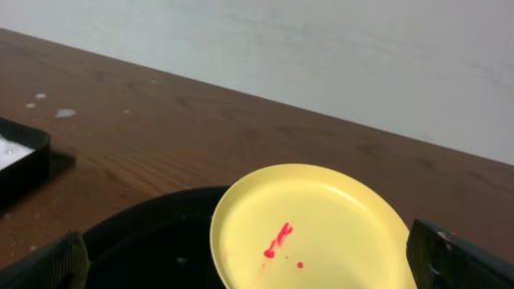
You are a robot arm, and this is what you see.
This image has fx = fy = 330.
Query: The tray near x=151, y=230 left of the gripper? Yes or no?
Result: yes
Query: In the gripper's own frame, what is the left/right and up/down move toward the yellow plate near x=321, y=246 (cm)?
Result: 7.8 cm right, 15.3 cm down
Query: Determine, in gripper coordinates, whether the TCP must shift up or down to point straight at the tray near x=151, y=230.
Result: down
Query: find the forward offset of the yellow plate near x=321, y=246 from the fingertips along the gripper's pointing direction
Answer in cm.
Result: approx. 16.3 cm
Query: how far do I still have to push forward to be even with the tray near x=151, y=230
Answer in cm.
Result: approx. 17.3 cm
